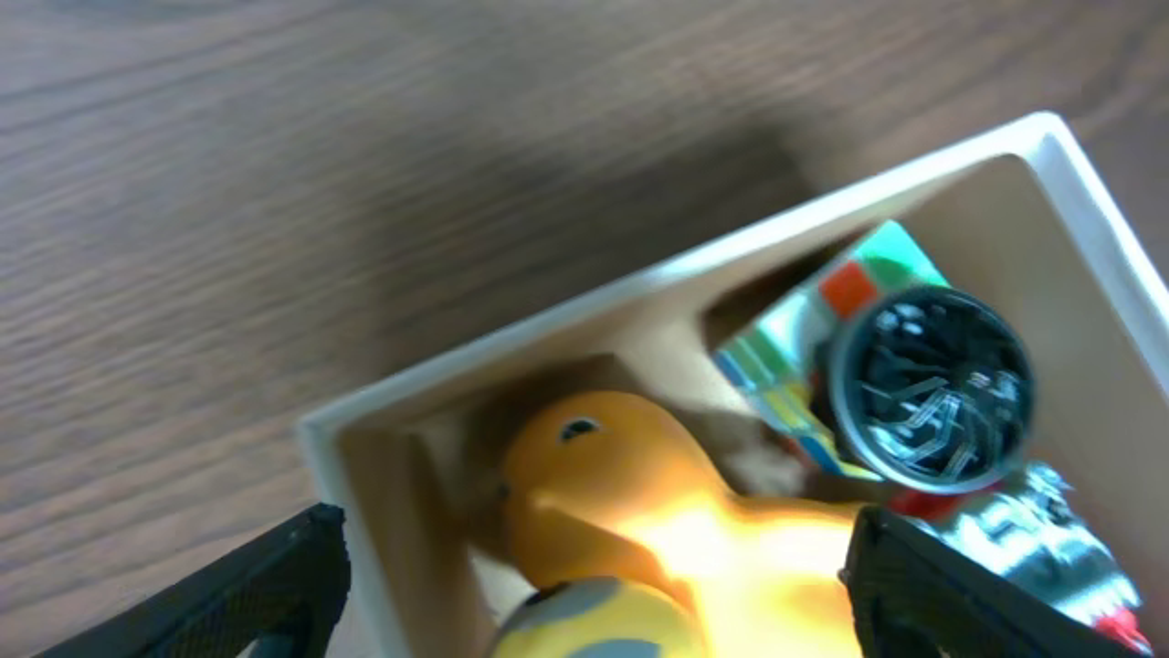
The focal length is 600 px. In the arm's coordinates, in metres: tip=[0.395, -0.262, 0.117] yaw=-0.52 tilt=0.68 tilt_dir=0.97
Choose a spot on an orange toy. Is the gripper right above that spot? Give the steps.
Orange toy: at (627, 510)
Where the gripper would land: (569, 510)
Gap right in the picture ≈ 0.016 m
Gap up in the picture ≈ 0.001 m
Picture right, in the arm's axes = (cos(yaw), sin(yaw)) = (cos(-0.52), sin(-0.52)) = (0.868, -0.497)
Picture up, in the arm's axes = (-sin(yaw), cos(yaw)) = (0.497, 0.868)
Move = gap right × picture right + gap up × picture up = 0.016 × (0.868, -0.497) + 0.001 × (0.497, 0.868) = (0.014, -0.007) m
Target = tip + move = (0.395, -0.262) + (0.014, -0.007) = (0.409, -0.269) m
Distance to move = √(0.014² + (-0.007)²) = 0.016 m
Lined up (within 0.02 m)? 0.016 < 0.02, so yes
